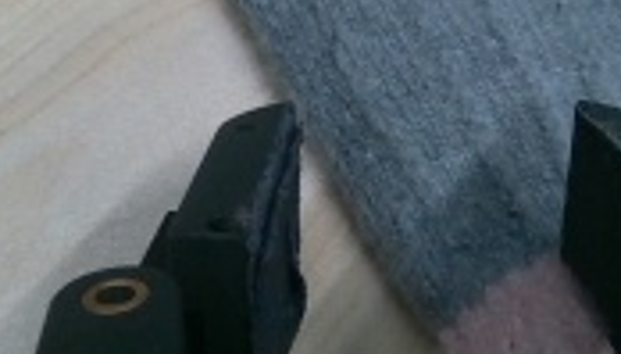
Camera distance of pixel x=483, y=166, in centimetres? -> That's 11.7 centimetres.
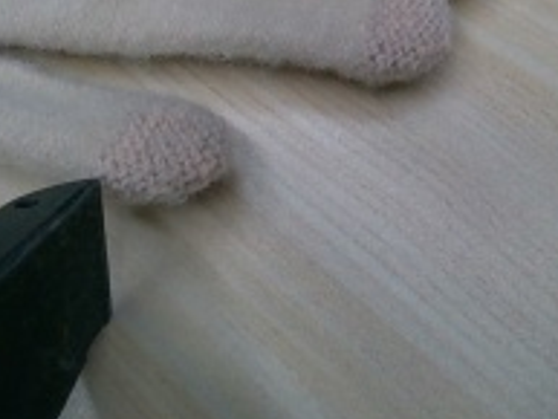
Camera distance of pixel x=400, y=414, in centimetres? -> That's 9.3 centimetres.
